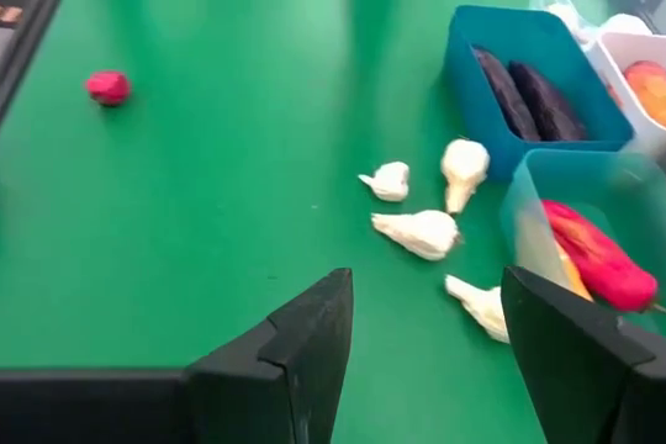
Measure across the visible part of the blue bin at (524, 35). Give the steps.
Real size ≈ 14.0 cm
Edges: (460, 106), (587, 60)
Apparent size = √((587 - 460)² + (106 - 60)²) = 135 px
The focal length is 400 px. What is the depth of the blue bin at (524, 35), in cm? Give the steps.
Distance from the camera = focal length · real size / apparent size = 400 · 14.0 / 135 = 41.5 cm
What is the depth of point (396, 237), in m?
0.31
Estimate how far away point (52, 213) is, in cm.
28.4
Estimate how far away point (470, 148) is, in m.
0.34
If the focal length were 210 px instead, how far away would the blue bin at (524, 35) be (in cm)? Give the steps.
Distance from the camera = focal length · real size / apparent size = 210 · 14.0 / 135 = 21.8 cm
